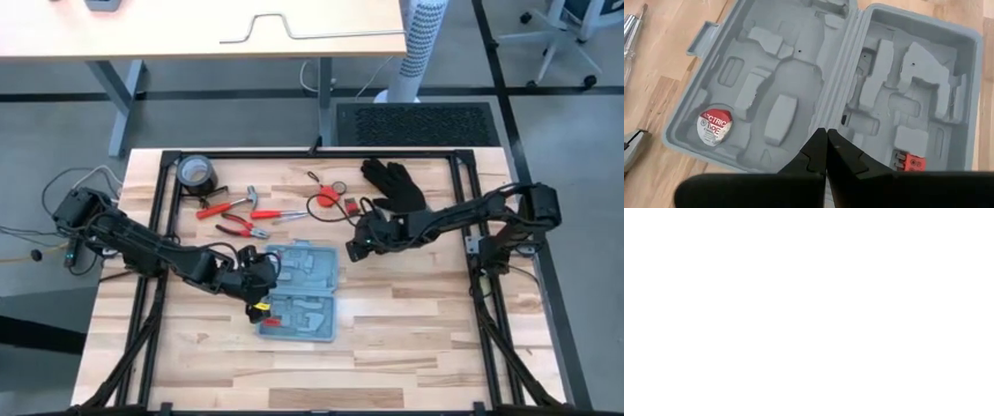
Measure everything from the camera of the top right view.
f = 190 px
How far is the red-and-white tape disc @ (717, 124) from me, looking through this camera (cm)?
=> 17.5 cm
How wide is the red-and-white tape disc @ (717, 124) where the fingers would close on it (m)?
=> 0.032 m
